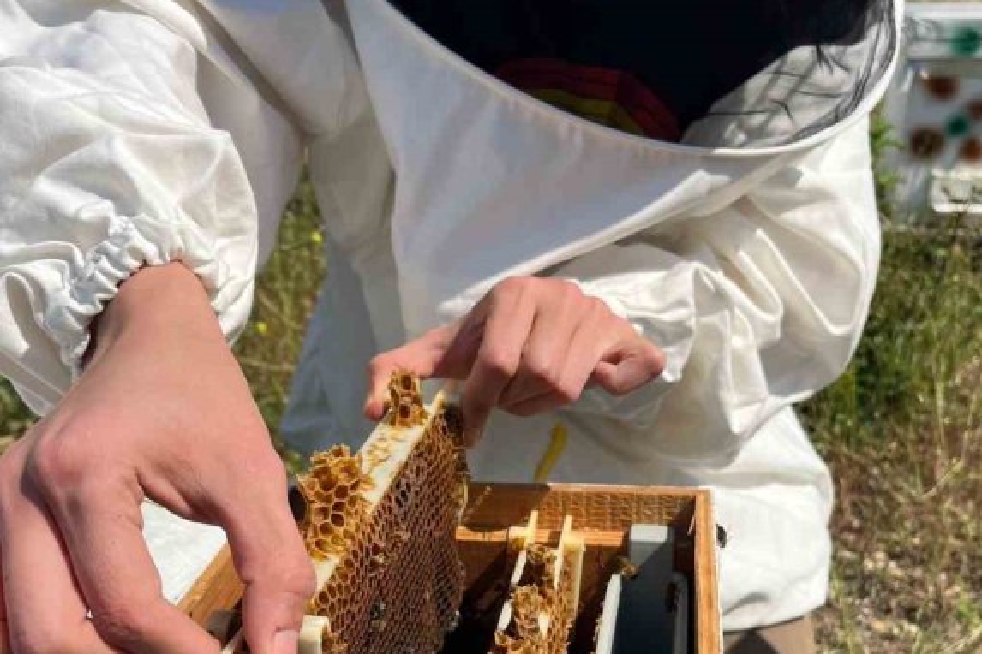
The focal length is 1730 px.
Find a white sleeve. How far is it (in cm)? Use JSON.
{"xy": [744, 300], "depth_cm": 77.4}
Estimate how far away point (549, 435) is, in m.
0.81
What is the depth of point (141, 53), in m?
0.69
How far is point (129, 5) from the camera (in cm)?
71.2
